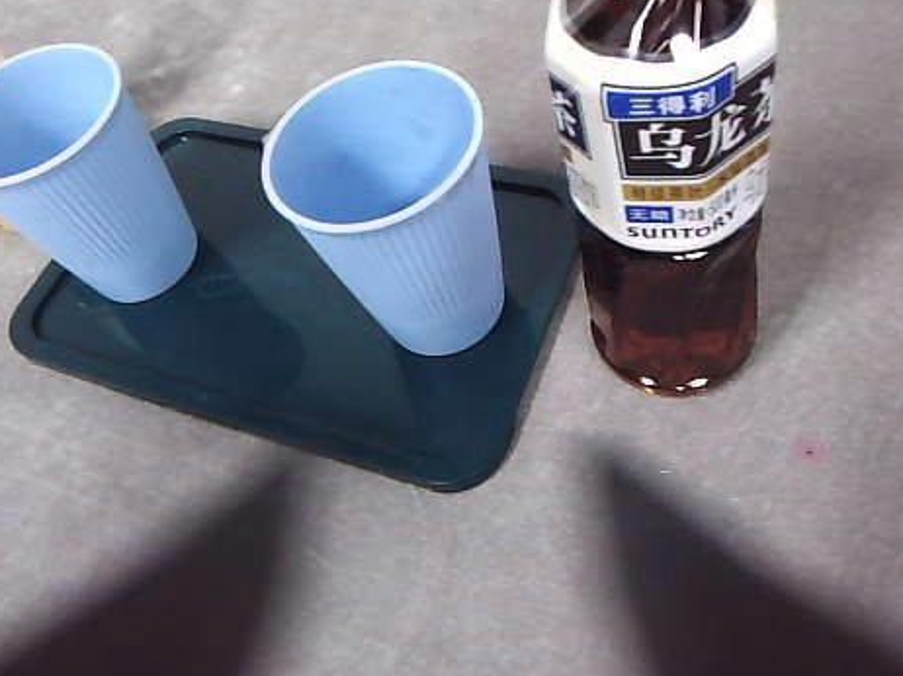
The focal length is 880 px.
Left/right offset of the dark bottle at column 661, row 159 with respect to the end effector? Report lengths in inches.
right: 2.3 inches
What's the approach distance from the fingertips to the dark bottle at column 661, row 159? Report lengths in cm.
roughly 13.0 centimeters
